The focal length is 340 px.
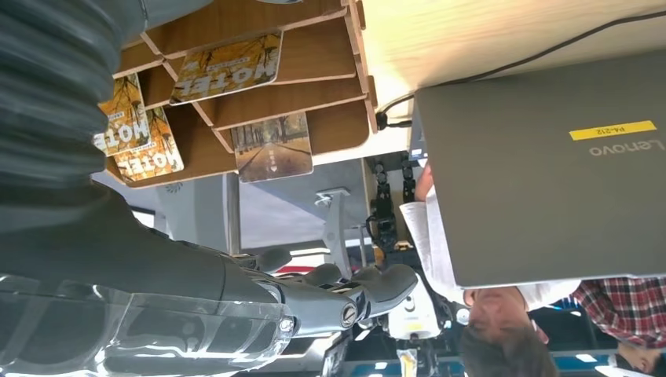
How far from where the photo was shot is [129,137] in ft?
0.66

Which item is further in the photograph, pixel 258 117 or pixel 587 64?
pixel 587 64

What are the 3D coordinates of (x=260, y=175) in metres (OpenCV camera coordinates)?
(-0.048, -0.012, 0.226)

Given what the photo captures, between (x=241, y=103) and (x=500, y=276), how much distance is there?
0.766ft

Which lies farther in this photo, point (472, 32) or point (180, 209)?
point (180, 209)

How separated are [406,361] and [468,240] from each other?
187.2 centimetres

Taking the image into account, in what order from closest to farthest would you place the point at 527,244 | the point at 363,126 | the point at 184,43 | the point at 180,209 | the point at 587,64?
1. the point at 184,43
2. the point at 363,126
3. the point at 527,244
4. the point at 587,64
5. the point at 180,209

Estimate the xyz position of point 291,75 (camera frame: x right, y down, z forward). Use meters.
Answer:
(-0.022, -0.065, 0.187)

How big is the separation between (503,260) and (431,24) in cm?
21.7

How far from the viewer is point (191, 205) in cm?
136.3

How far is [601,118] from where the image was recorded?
332mm

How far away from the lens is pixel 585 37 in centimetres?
33.9

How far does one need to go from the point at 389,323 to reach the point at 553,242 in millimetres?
1806

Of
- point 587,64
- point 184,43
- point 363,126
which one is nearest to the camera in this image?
point 184,43

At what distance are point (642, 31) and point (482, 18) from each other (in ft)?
0.59

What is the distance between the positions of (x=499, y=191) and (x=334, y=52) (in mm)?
211

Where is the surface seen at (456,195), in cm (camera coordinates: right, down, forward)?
(11.7, 0.2, 31.8)

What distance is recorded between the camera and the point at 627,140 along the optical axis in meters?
0.31

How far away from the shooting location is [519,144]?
13.16 inches

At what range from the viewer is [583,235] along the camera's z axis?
27.2cm

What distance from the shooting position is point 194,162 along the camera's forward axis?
24.1 cm

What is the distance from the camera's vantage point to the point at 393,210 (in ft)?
7.28

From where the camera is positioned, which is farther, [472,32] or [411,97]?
[411,97]
